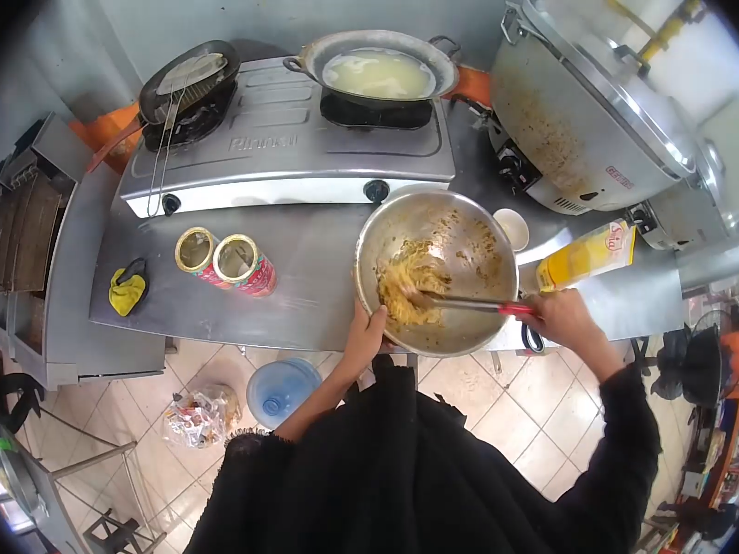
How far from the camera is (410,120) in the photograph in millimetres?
470

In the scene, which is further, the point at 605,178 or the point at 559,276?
the point at 559,276

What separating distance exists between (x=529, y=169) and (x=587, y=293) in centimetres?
39.4

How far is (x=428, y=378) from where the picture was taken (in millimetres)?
1298

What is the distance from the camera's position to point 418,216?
500mm

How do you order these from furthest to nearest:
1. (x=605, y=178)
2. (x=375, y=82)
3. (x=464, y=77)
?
(x=464, y=77) → (x=375, y=82) → (x=605, y=178)

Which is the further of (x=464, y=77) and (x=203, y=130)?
(x=464, y=77)

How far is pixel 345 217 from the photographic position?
53.8 centimetres

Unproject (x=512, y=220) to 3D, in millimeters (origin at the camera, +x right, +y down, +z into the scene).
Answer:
(303, -122, 542)

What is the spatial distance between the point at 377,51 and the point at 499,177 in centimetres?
41.1

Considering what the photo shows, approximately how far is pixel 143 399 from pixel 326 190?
1.511 m

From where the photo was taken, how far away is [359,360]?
363mm

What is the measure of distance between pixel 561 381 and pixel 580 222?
45.92 inches

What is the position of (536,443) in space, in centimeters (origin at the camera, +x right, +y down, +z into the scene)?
(91.2, 89.6, 115.2)

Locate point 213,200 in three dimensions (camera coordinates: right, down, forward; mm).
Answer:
(-313, -157, 497)

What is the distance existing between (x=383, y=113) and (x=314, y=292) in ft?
1.207

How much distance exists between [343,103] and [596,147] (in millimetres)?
446

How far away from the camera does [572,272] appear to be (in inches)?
18.48

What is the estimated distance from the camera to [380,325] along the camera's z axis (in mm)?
390

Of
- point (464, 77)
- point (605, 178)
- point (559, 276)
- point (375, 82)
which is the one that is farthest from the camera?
point (464, 77)

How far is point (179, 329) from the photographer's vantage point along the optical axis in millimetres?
472

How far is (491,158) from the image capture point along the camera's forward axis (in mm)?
625
